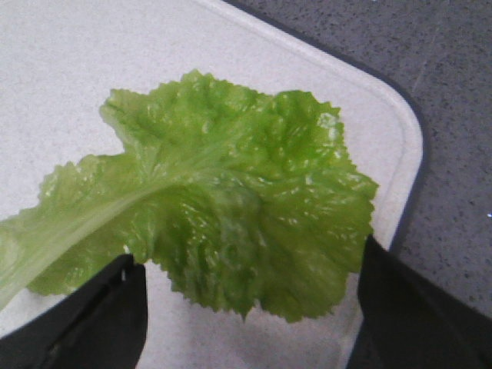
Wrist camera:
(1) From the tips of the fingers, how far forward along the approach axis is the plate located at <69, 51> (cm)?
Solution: 11.0 cm in the pointing direction.
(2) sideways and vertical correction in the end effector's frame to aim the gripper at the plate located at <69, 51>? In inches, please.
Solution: Shift 3.7 in to the left and 2.4 in up.
